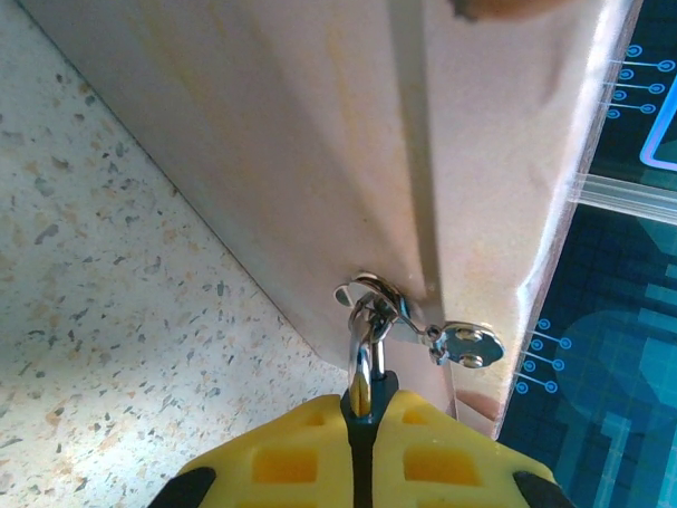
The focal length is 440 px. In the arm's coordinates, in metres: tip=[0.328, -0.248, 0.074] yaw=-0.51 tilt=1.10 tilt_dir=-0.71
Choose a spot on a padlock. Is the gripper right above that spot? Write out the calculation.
Padlock: pixel (363, 361)
Where the gripper would land: (161, 323)
Gap right in the image ≈ 0.000 m
Gap up in the image ≈ 0.020 m, ignoring height (the point only appears below the landing spot because of the viewpoint)
Image right, in the arm's axes = (cos(yaw), sin(yaw)) = (cos(-0.51), sin(-0.51)) = (0.873, -0.488)
Image up, in the arm's axes = (-sin(yaw), cos(yaw)) = (0.488, 0.873)
Move = gap right × image right + gap up × image up = 0.000 × (0.873, -0.488) + 0.020 × (0.488, 0.873) = (0.010, 0.017) m
New position = tip + move = (0.328, -0.248) + (0.010, 0.017) = (0.338, -0.231) m
Length of the move = √(0.010² + 0.017²) = 0.01972 m
Lined up (within 0.02 m)? 0.01972 < 0.02, so yes
